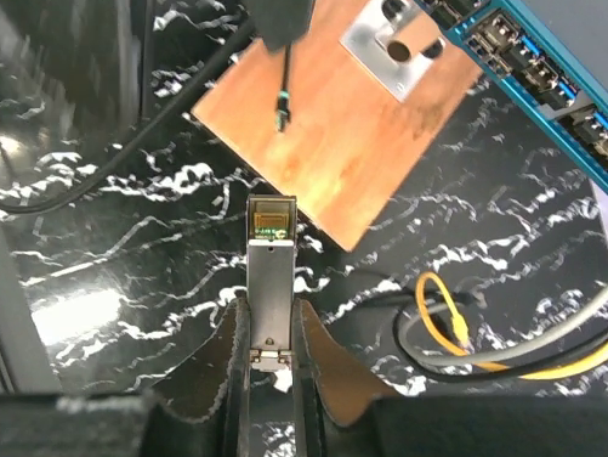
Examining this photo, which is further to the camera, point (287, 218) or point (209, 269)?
point (209, 269)

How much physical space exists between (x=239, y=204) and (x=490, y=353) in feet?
0.952

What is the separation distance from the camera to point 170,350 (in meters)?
0.463

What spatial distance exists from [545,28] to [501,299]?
0.444 m

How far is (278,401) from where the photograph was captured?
1.635ft

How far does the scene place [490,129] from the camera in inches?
24.26

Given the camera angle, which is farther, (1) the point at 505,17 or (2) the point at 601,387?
(2) the point at 601,387

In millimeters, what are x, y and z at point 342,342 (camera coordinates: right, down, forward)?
(43, 126, 529)

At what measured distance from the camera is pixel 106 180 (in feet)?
1.480

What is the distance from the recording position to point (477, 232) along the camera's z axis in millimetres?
601

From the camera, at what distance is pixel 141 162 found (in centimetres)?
46.4

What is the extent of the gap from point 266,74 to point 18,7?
459 mm

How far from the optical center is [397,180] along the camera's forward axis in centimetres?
55.0

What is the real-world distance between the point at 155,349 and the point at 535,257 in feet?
1.595

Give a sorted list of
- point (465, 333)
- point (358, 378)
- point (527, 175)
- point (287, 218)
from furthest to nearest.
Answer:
1. point (527, 175)
2. point (465, 333)
3. point (287, 218)
4. point (358, 378)

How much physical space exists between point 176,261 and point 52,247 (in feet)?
0.379

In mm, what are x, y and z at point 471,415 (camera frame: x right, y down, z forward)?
(12, 13, 33)

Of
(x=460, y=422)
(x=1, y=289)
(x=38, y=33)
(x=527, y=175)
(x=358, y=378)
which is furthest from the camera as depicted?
(x=527, y=175)

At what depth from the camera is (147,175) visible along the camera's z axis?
1.527 feet

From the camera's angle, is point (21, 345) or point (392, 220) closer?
point (21, 345)

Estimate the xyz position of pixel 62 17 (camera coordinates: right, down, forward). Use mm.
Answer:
(-32, -28, 62)

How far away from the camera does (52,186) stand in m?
0.434

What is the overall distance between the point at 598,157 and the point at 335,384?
0.256 m
